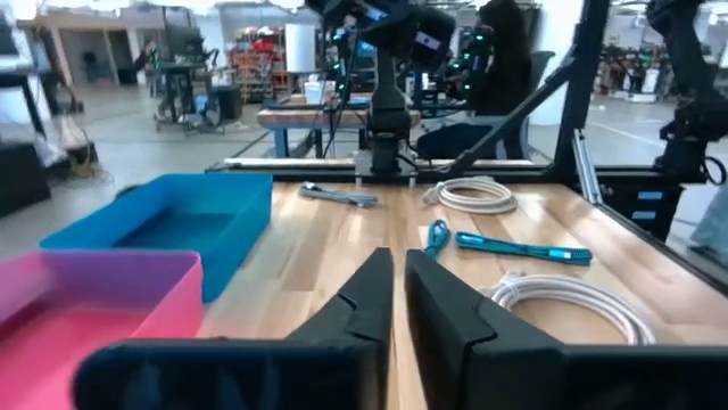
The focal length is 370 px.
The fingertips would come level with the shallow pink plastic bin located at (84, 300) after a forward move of 221 millimeters.
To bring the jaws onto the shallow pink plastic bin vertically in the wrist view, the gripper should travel 161 millimeters down.
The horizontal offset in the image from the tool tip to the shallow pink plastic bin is 300 millimeters left.
